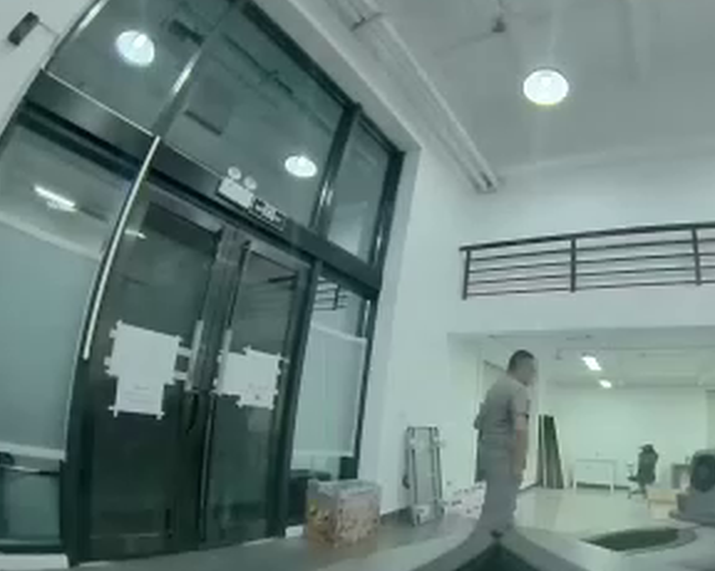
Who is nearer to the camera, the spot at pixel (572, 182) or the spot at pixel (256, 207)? The spot at pixel (256, 207).
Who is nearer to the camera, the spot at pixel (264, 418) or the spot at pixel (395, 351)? The spot at pixel (264, 418).
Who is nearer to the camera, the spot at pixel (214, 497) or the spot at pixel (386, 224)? The spot at pixel (214, 497).
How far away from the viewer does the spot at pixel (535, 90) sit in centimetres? 359 cm.
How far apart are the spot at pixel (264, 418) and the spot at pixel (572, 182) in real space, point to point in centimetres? 447 cm.
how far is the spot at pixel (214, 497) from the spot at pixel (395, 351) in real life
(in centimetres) 217 cm.
